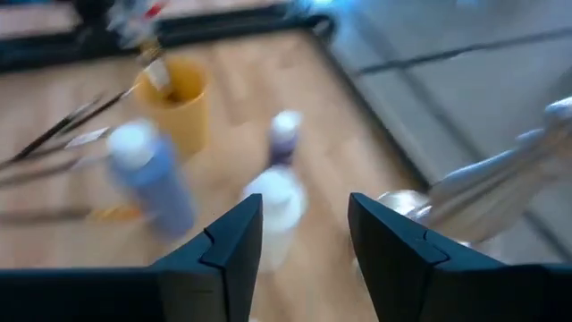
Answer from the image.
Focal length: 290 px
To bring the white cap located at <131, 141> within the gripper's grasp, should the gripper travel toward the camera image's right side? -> No.
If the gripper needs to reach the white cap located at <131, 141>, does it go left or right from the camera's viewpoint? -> Left.
